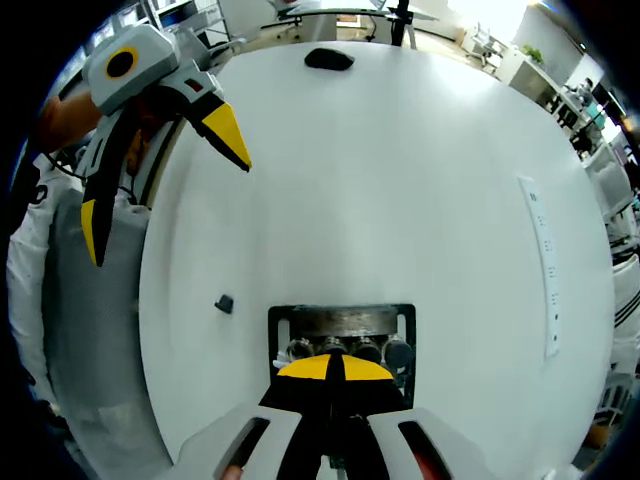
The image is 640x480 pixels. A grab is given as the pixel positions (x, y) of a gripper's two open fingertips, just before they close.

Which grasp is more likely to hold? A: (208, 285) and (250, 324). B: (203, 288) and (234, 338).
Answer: A

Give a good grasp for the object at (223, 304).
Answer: [[218, 323], [237, 284]]

